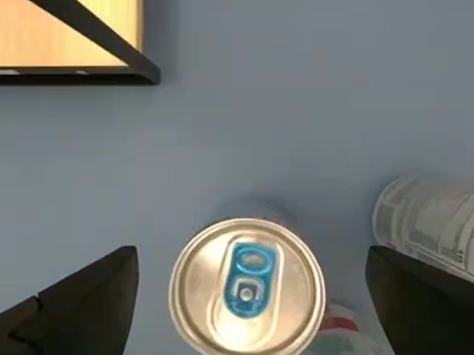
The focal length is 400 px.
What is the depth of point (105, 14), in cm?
20.8
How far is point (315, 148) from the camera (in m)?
0.245
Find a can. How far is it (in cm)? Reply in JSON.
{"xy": [246, 283], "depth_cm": 11.9}
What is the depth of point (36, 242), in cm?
27.0
